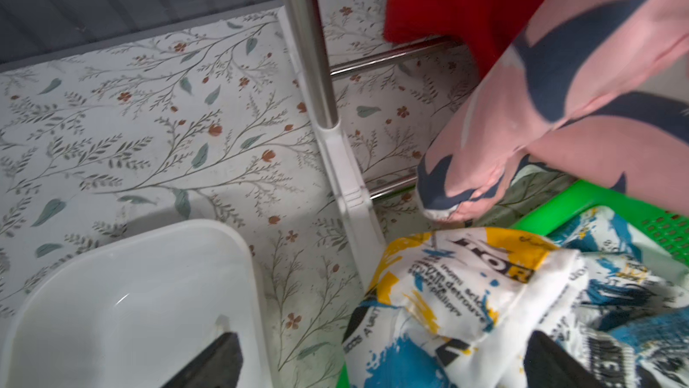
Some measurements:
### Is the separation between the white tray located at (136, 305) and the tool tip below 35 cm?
yes

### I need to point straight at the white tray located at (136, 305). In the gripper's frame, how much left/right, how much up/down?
left by 22.1 cm / down by 12.3 cm

